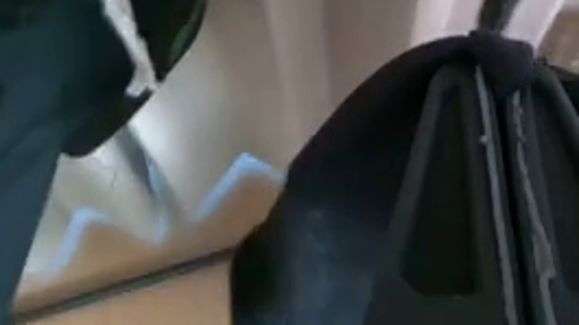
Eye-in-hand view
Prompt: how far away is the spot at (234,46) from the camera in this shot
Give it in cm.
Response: 84.8 centimeters.

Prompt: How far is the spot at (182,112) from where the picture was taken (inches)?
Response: 39.0 inches.

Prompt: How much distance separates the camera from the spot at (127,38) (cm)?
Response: 41.5 centimeters.

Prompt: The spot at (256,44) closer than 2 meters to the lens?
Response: Yep.

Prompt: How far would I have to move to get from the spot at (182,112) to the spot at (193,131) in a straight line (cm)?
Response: 7.8 centimeters.

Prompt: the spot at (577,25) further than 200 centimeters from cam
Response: Nope.

